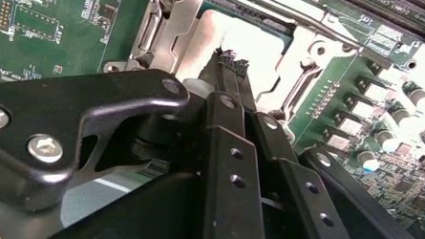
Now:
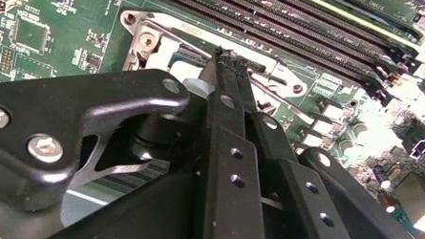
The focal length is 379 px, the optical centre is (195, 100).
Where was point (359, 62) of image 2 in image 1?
out of view
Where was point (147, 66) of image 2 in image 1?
[171, 17]
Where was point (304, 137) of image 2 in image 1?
[352, 105]
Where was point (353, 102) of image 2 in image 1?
[412, 64]
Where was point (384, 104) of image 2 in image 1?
out of view
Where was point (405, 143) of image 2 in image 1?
out of view
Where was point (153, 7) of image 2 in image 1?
out of view
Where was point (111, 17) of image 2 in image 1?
out of view
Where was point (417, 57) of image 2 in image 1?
out of view
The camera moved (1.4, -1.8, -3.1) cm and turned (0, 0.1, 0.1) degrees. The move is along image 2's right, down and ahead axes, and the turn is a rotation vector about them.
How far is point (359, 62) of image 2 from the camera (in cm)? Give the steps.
Match in image 1: out of view, so can't triangulate
Depth by eye: about 18.6 cm
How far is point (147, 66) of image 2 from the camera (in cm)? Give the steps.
Match in image 1: (171, 17)
Lens distortion: small
With the camera's turn undone = (171, 17) rotated by (0, -0.1, -0.1) degrees = (170, 17)
Parallax in y = 17 - 66 = -49 px
Pixels from centre = 17 - 100 = -83 px
Depth = (focal length * move down - pixels from centre * move ahead) / parallax = (379 * (-1.8) - (-83) * (-3.1)) / (-49) = (-682.2 - 257.3) / (-49) = -939.5 / (-49) = 19.2 cm
